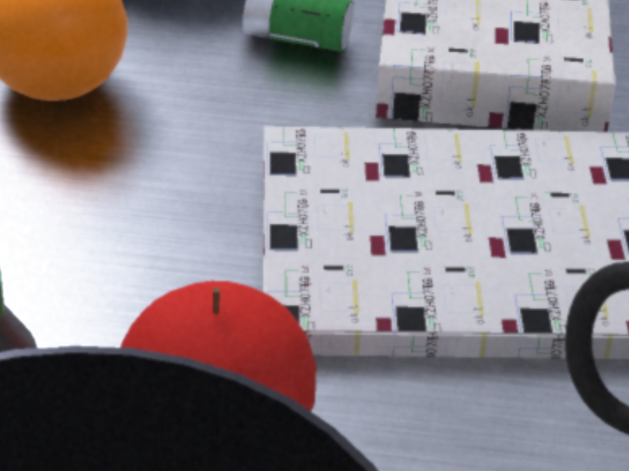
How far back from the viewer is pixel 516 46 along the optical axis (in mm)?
811

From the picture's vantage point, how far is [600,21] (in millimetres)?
829

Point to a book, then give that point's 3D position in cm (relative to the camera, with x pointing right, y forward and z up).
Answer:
(473, 236), at (6.7, 73.2, 0.0)

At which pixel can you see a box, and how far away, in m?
[496,15], 0.830 m

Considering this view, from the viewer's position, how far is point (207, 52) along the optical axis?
0.851 meters

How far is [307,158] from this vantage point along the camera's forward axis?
76.9 centimetres

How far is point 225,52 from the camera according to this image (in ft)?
2.794

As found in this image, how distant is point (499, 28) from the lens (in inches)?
32.35
